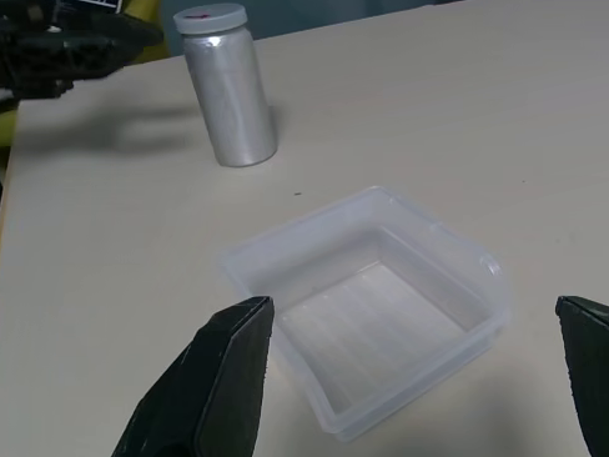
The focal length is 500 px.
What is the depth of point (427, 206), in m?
0.32
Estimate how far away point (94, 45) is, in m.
0.33
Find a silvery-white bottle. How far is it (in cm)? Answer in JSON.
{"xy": [217, 41], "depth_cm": 33.5}
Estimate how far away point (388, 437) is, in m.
0.20
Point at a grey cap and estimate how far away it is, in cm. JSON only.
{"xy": [190, 23], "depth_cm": 32.7}
